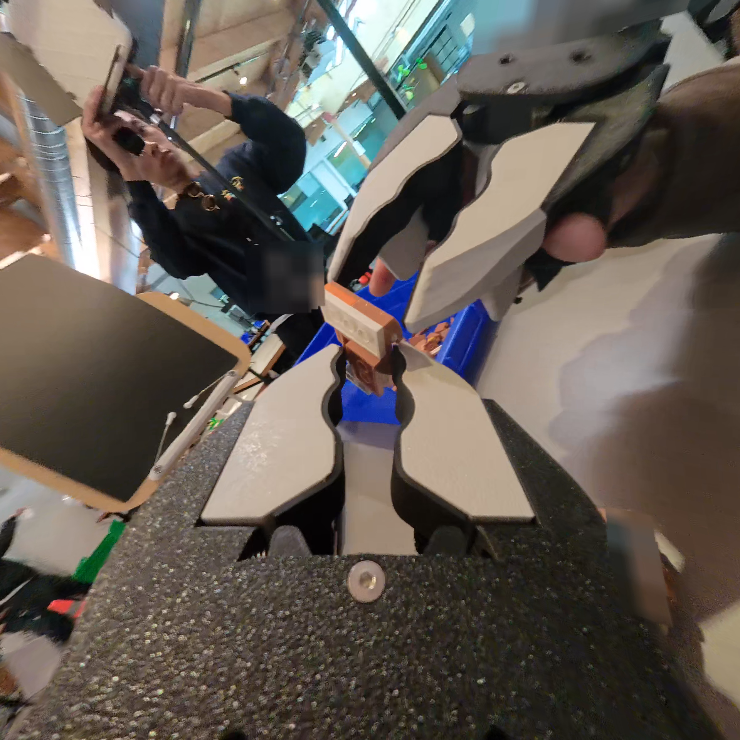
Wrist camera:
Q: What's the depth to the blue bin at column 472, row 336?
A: 34.4 centimeters, roughly.
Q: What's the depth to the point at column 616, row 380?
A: 22.9 centimeters, roughly.
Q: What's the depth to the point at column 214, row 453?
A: 7.7 centimeters, roughly.
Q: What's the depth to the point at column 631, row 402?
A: 21.3 centimeters, roughly.
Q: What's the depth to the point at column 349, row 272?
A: 13.2 centimeters, roughly.
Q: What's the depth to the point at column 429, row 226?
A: 16.4 centimeters, roughly.
